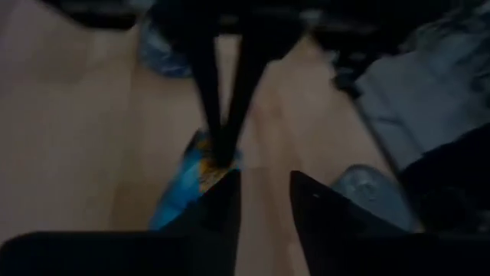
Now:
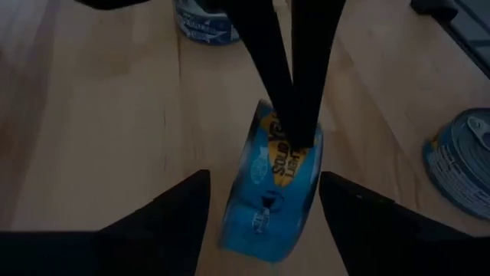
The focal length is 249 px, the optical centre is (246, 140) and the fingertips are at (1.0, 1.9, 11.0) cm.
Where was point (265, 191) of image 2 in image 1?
[190, 196]
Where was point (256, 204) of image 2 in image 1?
[182, 205]
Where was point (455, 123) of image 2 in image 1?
[347, 173]
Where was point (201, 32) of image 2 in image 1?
[158, 63]
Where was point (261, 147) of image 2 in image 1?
[194, 163]
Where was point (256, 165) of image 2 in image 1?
[187, 176]
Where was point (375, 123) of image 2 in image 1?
[292, 165]
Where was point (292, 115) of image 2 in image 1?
[219, 141]
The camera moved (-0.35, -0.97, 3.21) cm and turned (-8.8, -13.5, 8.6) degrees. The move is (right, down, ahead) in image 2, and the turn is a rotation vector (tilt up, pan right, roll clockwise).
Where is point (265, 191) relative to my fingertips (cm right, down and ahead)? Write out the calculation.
Same point in image 1: (190, 196)
Lens distortion: small
With the camera's turn undone = (190, 196) rotated by (8.8, 13.5, -8.6) degrees = (256, 159)
Disparity in y = 159 - 191 = -32 px
Pixels from centre = 159 - 140 = 19 px
Depth = (focal length · move down - pixels from centre · move ahead) / disparity = (249 · (-0.97) - 19 · 3.21) / (-32) = (-241.53 - 60.99) / (-32) = -302.52 / (-32) = 9.5 cm
Right of the camera = (x - centre x) · depth / focal length = (265 - 246) · 9.5 / 249 = 0.7 cm
Down from the camera = (y - centre y) · depth / focal length = (191 - 140) · 9.5 / 249 = 1.9 cm
Offset = (right, down, depth) - fingertips = (0.7, 1.9, 9.5) - (1.0, 1.9, 11.0) = (-0.3, 0.0, -1.5) cm
Between the fingers? yes
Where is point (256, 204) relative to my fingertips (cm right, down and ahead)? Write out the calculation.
Same point in image 1: (182, 205)
Lens distortion: small
With the camera's turn undone = (182, 205) rotated by (8.8, 13.5, -8.6) degrees = (250, 168)
Disparity in y = 168 - 204 = -36 px
Pixels from centre = 168 - 140 = 28 px
Depth = (focal length · move down - pixels from centre · move ahead) / disparity = (249 · (-0.97) - 28 · 3.21) / (-36) = (-241.53 - 89.88) / (-36) = -331.41 / (-36) = 9.2 cm
Right of the camera = (x - centre x) · depth / focal length = (256 - 246) · 9.2 / 249 = 0.4 cm
Down from the camera = (y - centre y) · depth / focal length = (204 - 140) · 9.2 / 249 = 2.4 cm
Offset = (right, down, depth) - fingertips = (0.4, 2.4, 9.2) - (1.0, 1.9, 11.0) = (-0.6, 0.5, -1.8) cm
Between the fingers? yes
